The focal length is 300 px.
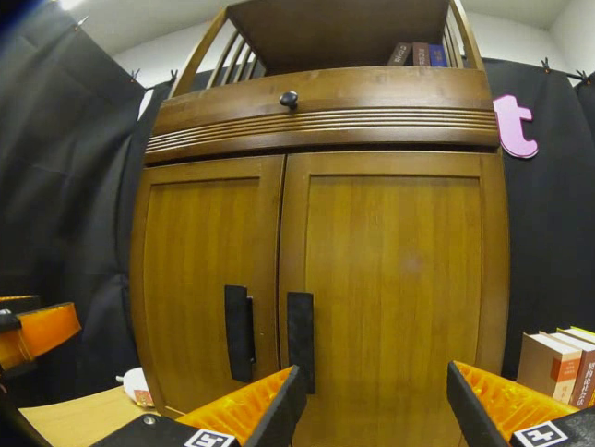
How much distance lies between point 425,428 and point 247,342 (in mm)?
243

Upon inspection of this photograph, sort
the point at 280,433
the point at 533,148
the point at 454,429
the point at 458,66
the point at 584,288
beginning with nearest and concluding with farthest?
the point at 280,433 < the point at 454,429 < the point at 458,66 < the point at 584,288 < the point at 533,148

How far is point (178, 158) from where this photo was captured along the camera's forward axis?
0.416m

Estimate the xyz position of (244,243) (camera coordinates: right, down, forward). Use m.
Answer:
(-0.065, 0.027, 0.356)

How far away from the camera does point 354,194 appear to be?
0.319 metres

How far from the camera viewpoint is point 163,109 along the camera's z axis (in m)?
0.469

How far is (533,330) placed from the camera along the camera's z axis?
54.9cm

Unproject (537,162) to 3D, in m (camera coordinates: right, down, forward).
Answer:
(0.667, -0.212, 0.623)

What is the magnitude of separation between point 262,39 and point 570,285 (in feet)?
3.767

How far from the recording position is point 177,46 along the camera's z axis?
150.6 centimetres

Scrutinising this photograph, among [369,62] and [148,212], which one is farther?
[369,62]

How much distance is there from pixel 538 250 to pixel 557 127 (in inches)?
18.31

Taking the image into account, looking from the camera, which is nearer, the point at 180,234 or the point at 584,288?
the point at 180,234

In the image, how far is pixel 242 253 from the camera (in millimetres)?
356

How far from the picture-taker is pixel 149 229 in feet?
1.424

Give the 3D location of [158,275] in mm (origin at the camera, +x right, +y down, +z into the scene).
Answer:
(-220, 86, 417)

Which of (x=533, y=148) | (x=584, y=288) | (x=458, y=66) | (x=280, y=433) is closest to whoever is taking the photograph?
(x=280, y=433)

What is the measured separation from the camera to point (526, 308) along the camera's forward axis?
572 millimetres

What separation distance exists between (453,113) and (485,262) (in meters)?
0.197

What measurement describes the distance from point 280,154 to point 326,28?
0.523 metres

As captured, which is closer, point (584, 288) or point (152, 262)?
point (152, 262)

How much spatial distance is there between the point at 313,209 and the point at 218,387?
31.0cm

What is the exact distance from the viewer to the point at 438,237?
0.914 feet
